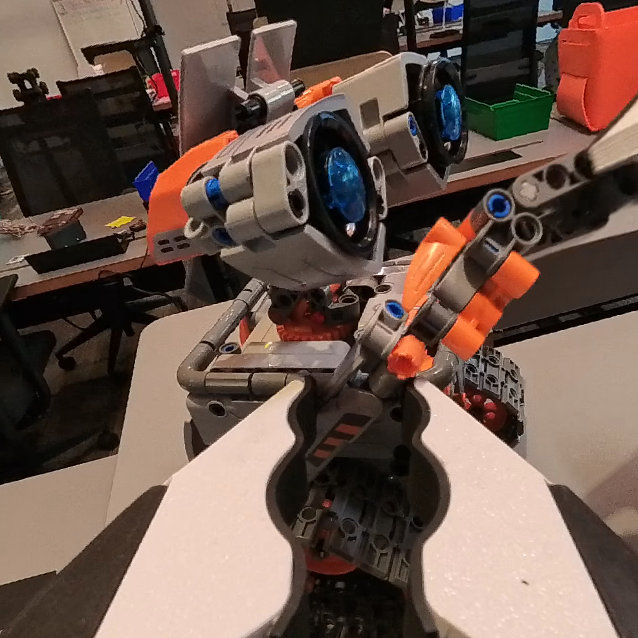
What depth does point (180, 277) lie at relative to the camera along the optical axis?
66.44 inches

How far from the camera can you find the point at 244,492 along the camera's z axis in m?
0.09

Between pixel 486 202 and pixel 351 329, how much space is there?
0.257 feet

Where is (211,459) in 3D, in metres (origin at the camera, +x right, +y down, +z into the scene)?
(-0.021, 0.028, 0.099)

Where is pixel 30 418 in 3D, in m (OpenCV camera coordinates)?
(-0.786, 0.294, 1.462)

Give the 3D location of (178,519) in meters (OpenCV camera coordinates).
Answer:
(-0.023, 0.034, 0.083)

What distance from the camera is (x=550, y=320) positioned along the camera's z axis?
1.237 feet

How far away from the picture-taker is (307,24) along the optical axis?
1450mm

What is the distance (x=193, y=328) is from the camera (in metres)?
0.47

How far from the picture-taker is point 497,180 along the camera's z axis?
5.405ft

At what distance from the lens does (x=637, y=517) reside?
21.7cm

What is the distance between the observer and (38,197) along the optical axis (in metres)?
2.47

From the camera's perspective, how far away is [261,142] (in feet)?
0.40
